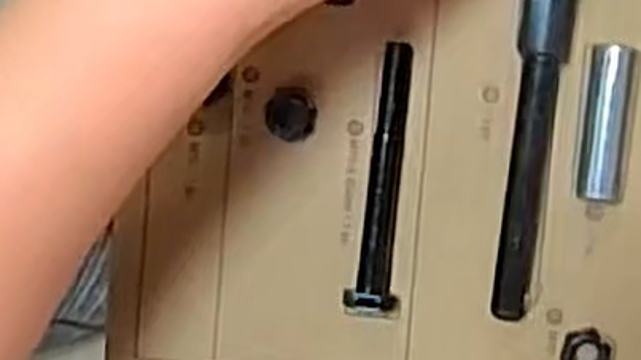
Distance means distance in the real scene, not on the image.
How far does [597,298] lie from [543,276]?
2.0cm

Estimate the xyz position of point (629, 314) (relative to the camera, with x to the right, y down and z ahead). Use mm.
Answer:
(105, 46, 376)

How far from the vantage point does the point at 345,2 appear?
382mm

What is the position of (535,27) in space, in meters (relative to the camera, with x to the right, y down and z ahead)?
(0.070, -0.050, 0.363)

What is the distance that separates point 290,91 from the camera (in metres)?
0.389

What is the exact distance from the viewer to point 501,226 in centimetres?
37.6

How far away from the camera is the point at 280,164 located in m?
0.391

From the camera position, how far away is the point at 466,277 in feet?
1.255

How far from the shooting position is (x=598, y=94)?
1.188 feet

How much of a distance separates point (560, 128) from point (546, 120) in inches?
0.45

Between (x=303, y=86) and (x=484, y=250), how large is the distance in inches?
3.34

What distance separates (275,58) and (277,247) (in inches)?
2.60

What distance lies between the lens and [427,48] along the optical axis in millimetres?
380

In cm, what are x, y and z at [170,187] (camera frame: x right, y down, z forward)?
(-5.2, 0.3, 39.6)

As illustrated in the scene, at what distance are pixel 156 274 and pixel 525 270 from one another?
0.426 ft

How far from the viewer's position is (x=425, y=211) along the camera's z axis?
0.386m

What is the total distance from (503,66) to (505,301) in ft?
0.262

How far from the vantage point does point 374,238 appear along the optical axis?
0.380 m
